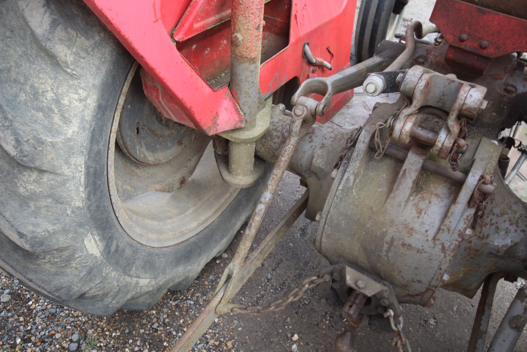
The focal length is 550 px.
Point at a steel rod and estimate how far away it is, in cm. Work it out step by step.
Pixel: (268, 195)
Opposite edges: (222, 302), (305, 107)
Size in pixels = √((305 - 222)² + (302 - 107)²) = 212 px
Physical size ≈ 52.1 cm
Distance = focal length × physical size / size in pixels = 550 × 52.1 / 212 = 135.2 cm
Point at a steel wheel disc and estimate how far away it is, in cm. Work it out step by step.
Pixel: (161, 173)
Opposite edges: (123, 86), (188, 238)
Size in pixels = √((188 - 123)² + (238 - 86)²) = 165 px
Physical size ≈ 46.1 cm
Distance = focal length × physical size / size in pixels = 550 × 46.1 / 165 = 153.7 cm
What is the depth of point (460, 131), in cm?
118.8
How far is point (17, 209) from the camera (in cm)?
106.8
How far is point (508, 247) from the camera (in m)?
1.263
